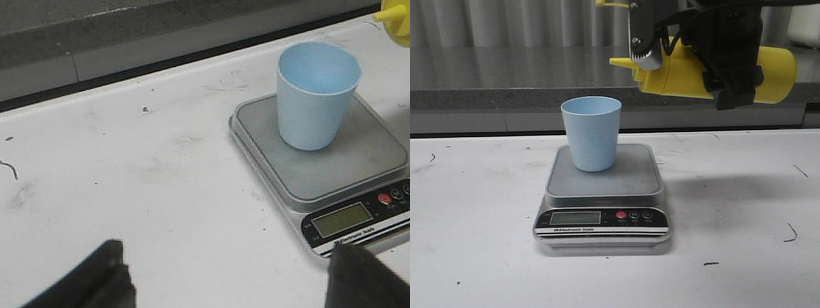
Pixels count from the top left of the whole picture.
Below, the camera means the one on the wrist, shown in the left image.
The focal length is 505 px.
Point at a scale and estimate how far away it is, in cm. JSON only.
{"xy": [359, 158], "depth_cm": 48.9}
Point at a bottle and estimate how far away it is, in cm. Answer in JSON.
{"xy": [407, 13], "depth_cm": 40.1}
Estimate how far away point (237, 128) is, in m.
0.52
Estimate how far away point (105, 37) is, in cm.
56.4
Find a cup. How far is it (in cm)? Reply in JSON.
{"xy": [318, 96], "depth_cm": 42.6}
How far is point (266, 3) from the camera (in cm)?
63.3
